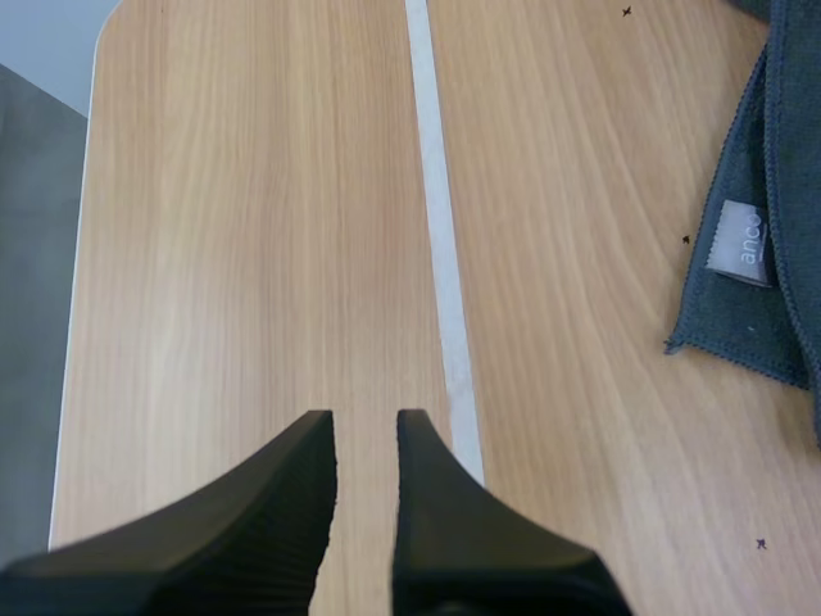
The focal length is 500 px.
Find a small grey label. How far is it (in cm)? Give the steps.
Location: (742, 243)
Opposite edges: (713, 235), (764, 247)
Span in the image = √((764 - 713)² + (247 - 235)²) = 52 px
Physical span ≈ 2.0 cm
Distance from the camera = focal length × physical span / span in the image = 500 × 2.0 / 52 = 19.2 cm
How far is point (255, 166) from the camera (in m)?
0.278
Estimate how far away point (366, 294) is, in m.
0.243
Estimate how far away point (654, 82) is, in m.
0.231
